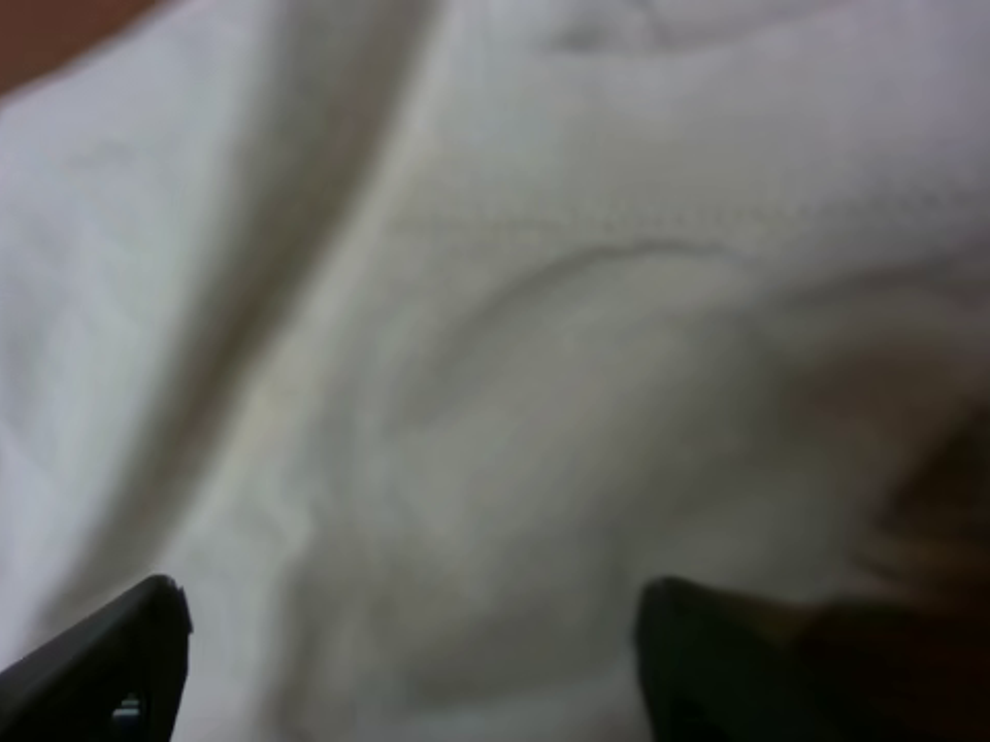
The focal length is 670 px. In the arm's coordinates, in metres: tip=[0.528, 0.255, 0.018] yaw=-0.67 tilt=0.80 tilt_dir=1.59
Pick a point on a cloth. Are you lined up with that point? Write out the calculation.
Cloth: pixel (425, 316)
Going straight down, the gripper lands at: (497, 587)
Offset right in the picture ≈ -0.015 m
Offset up in the picture ≈ 0.052 m
Picture right, in the arm's axes = (cos(yaw), sin(yaw)) = (cos(-0.67), sin(-0.67)) = (0.784, -0.621)
Picture up, in the arm's axes = (-sin(yaw), cos(yaw)) = (0.621, 0.784)
Move = offset right × picture right + offset up × picture up = -0.015 × (0.784, -0.621) + 0.052 × (0.621, 0.784) = (0.021, 0.050) m
New position = tip + move = (0.528, 0.255) + (0.021, 0.050) = (0.549, 0.305) m
Distance to move = √(0.021² + 0.050²) = 0.054 m
Lined up (within 0.02 m)? 0.054 ≥ 0.02, so no
